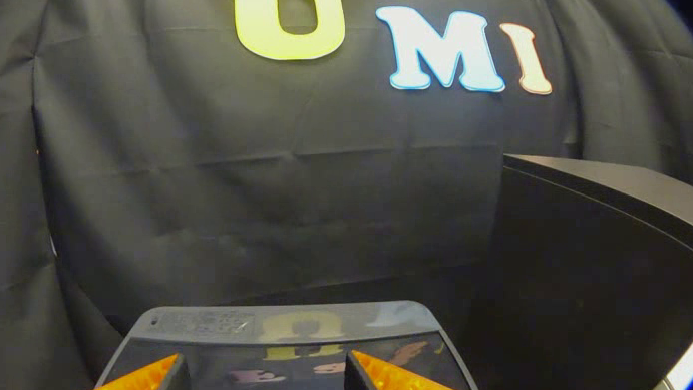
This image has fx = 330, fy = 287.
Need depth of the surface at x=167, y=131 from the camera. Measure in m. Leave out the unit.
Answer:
0.51
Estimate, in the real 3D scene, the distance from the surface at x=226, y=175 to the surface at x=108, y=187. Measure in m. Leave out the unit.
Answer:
0.22
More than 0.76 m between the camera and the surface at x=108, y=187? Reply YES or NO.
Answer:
NO.
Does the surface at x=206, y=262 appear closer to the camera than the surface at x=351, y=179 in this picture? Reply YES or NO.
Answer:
YES.
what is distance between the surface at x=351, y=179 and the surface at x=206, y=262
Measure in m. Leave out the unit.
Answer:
0.33
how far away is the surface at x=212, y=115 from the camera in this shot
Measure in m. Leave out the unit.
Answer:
0.54
